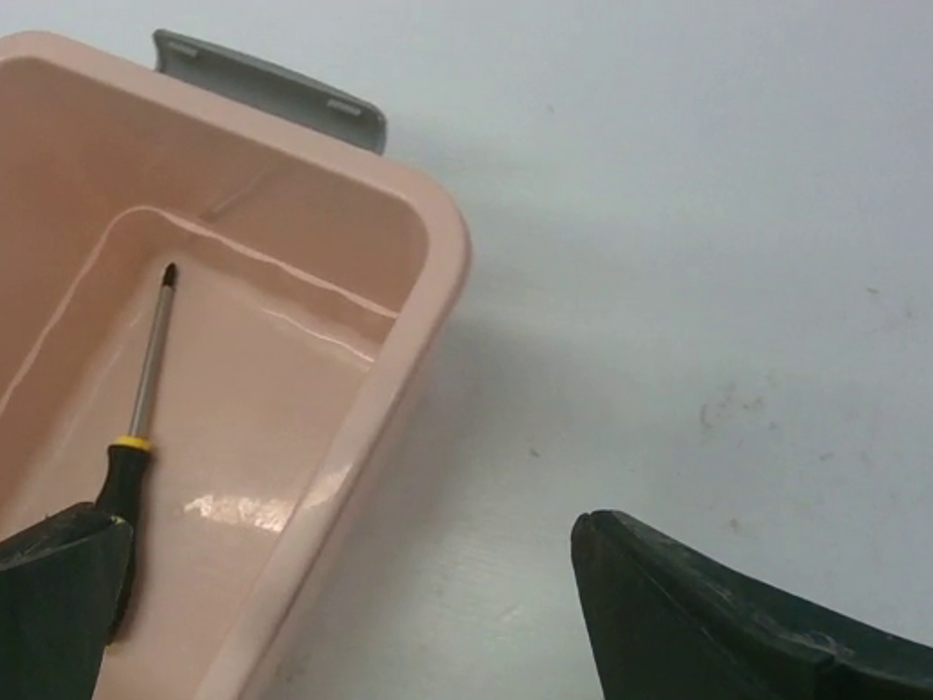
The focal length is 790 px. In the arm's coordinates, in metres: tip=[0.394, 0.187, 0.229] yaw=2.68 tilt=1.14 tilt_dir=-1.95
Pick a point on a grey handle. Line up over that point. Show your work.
Grey handle: at (272, 87)
Where the gripper would land: (444, 584)
Offset right in the image: about -0.046 m
Offset up in the image: about 0.174 m
Image right, in the arm's axes = (cos(yaw), sin(yaw)) = (cos(2.68), sin(2.68)) = (-0.895, 0.445)
Image up, in the arm's axes = (-sin(yaw), cos(yaw)) = (-0.445, -0.895)
Move = offset right * image right + offset up * image up = -0.046 * (-0.895, 0.445) + 0.174 * (-0.445, -0.895) = (-0.036, -0.176) m
Target = tip + move = (0.394, 0.187) + (-0.036, -0.176) = (0.358, 0.011) m
Distance to move = sqrt((-0.036)^2 + (-0.176)^2) = 0.180 m
Lined up already (within 0.02 m)? 0.180 >= 0.02, so no
